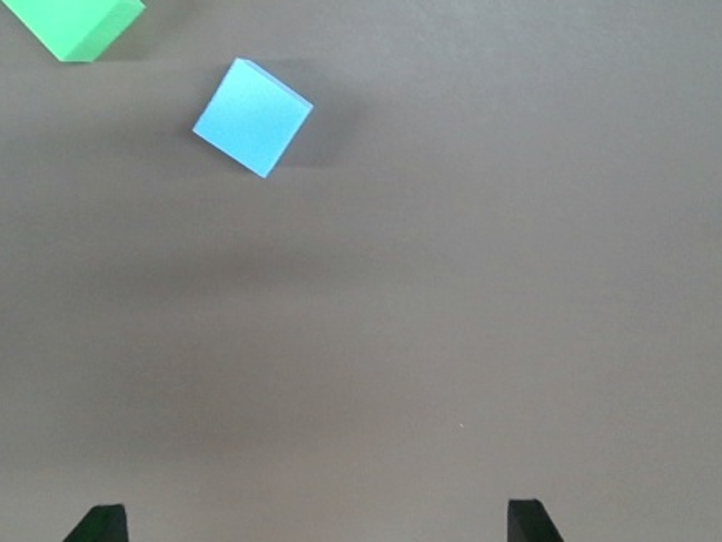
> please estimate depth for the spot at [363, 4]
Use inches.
19.0 inches
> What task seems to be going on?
The gripper seems to be getting ready to pick up or move blocks on a flat surface.
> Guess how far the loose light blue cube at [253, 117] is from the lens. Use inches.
17.7 inches
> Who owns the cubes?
I can't tell from the photo who owns them.
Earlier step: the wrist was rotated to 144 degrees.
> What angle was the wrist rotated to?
144 degrees
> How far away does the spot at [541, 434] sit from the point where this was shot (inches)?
23.5 inches
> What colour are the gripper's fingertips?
The gripper's fingertips are black.
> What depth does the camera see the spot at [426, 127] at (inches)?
20.1 inches
